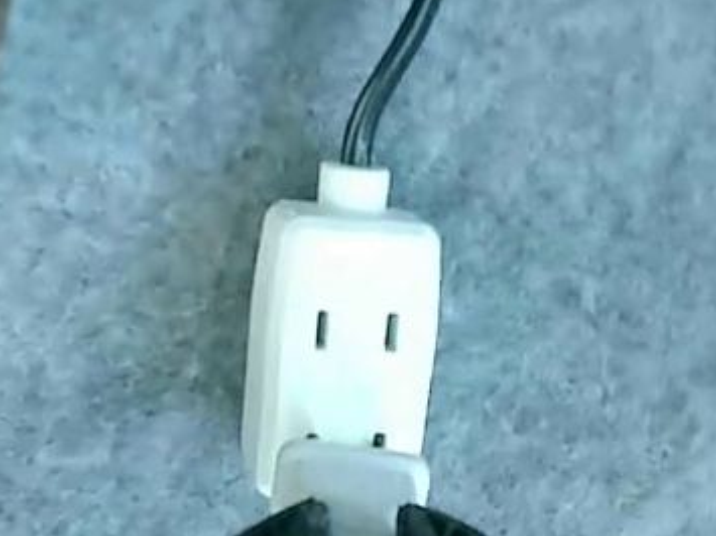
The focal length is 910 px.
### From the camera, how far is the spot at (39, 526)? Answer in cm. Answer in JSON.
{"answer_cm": 16.8}

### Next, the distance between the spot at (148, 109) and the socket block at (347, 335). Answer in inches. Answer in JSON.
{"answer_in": 2.0}

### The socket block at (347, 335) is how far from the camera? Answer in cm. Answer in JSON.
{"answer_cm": 14.2}

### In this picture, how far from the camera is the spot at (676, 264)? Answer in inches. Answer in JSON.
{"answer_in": 6.9}

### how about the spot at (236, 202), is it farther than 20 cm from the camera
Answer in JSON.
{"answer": false}

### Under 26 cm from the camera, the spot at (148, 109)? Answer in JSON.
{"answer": true}

